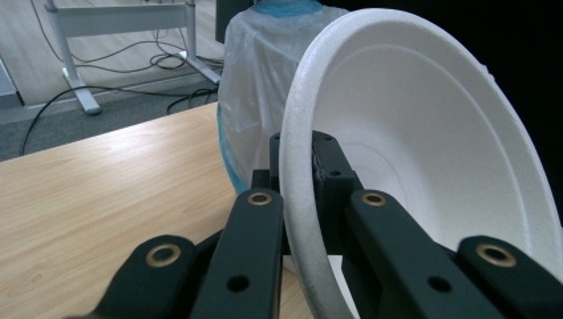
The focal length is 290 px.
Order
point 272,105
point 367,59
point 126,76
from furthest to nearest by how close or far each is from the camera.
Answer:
point 126,76
point 272,105
point 367,59

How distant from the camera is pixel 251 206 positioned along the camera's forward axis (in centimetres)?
7.4

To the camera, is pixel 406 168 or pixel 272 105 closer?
pixel 406 168

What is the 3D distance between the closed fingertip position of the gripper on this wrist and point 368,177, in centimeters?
9.5

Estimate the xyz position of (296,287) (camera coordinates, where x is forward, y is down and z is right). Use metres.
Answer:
(0.326, 0.145, 0.017)

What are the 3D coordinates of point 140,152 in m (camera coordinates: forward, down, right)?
(0.443, -0.012, -0.218)

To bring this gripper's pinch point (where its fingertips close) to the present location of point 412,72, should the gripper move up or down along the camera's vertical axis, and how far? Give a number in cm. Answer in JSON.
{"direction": "up", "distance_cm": 5.1}

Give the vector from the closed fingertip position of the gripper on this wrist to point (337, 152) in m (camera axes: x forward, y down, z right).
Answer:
(-0.009, 0.002, 0.015)

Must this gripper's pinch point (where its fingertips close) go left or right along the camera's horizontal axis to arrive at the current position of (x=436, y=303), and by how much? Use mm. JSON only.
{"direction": "right", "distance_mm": 20}

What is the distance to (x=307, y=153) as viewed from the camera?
9.0 cm

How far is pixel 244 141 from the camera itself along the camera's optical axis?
0.258 metres

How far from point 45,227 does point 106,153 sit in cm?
13.5

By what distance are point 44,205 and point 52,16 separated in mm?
1593

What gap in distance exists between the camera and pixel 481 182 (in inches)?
7.10

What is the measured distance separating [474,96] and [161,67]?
2.116 m

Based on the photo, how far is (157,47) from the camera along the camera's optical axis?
7.162 feet

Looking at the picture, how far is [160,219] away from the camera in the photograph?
1.183 feet

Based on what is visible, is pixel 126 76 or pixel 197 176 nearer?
pixel 197 176

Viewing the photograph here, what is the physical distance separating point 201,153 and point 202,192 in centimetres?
8.3

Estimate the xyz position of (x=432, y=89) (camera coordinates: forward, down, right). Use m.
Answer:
(0.187, -0.046, 0.098)

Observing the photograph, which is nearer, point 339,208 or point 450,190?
point 339,208

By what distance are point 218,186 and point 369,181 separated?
0.277 m

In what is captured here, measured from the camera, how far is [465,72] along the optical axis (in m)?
0.180

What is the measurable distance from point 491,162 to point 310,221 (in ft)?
0.519

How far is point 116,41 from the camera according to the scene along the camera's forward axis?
212.6cm

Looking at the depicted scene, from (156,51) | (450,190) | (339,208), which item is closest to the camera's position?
(339,208)

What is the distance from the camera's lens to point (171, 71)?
195.3 cm
